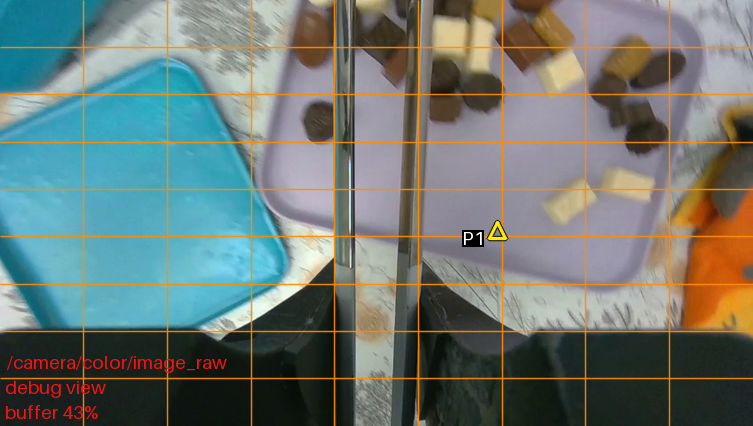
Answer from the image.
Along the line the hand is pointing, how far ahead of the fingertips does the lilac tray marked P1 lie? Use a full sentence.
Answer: The along-axis distance from the fingertips to the lilac tray marked P1 works out to 0.104m.
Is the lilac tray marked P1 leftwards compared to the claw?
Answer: no
